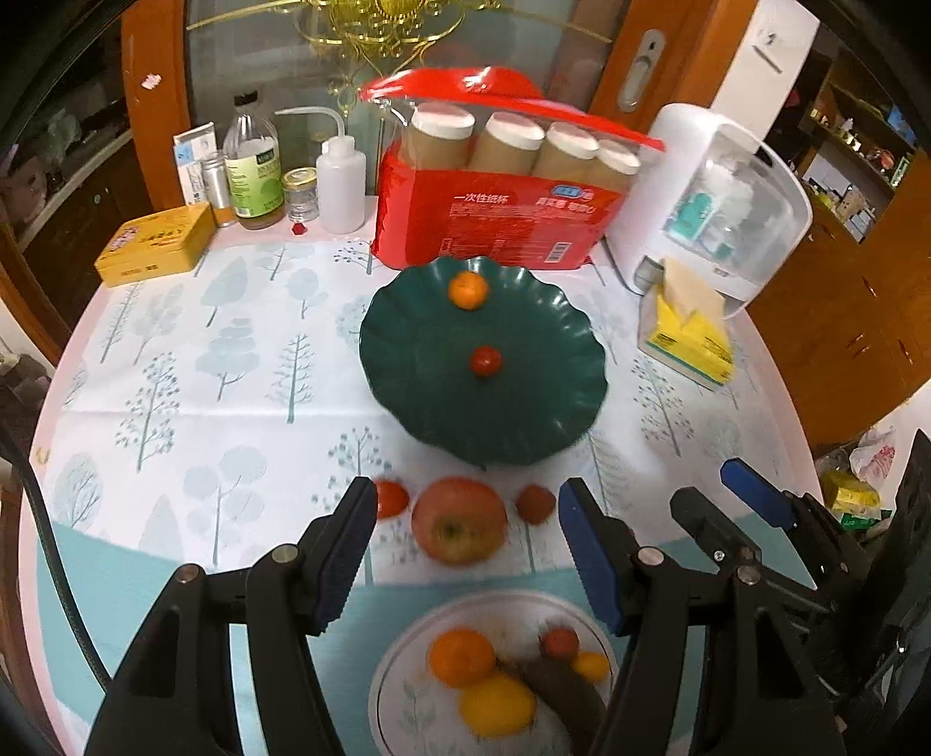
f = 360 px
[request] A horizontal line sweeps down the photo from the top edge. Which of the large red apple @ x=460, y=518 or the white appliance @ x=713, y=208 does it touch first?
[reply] the white appliance
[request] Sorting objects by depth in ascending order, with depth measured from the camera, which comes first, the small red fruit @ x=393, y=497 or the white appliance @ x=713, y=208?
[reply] the small red fruit
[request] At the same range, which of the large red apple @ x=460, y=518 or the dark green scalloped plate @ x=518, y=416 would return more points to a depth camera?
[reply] the dark green scalloped plate
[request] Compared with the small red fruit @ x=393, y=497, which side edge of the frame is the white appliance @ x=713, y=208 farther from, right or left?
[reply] left
